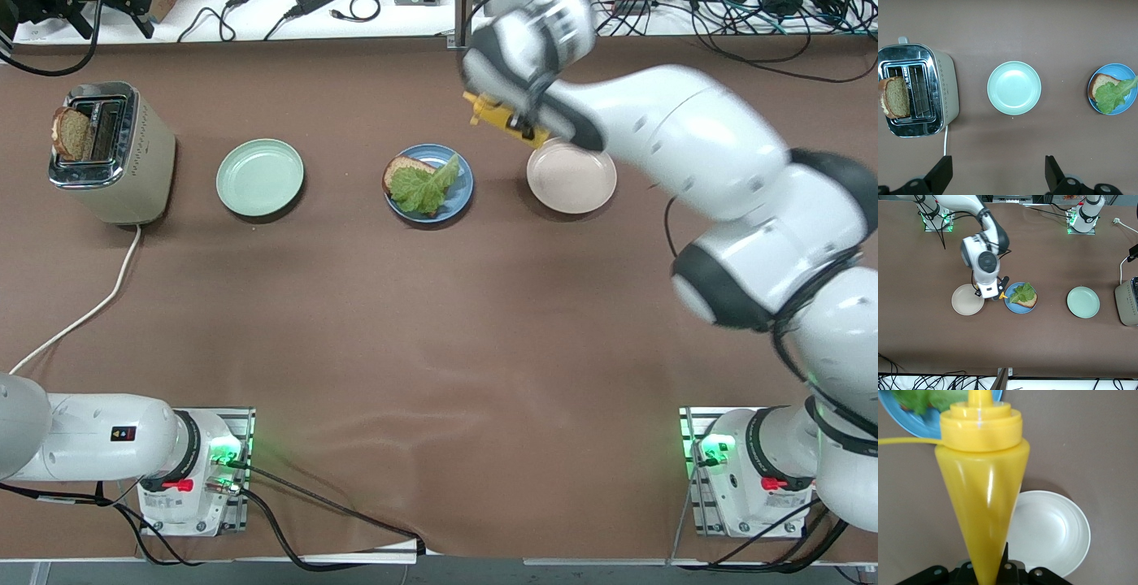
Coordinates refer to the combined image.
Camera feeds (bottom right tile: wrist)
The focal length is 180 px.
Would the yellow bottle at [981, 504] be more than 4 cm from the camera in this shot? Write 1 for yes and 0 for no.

1

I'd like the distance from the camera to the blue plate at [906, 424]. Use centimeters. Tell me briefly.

Looks like 28.2 cm.

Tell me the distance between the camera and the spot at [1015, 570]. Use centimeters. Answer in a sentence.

The depth is 11.5 cm.

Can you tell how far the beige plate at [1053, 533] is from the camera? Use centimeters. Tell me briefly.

Around 36.1 cm.

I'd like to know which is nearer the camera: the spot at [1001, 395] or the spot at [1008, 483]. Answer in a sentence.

That's the spot at [1008, 483].

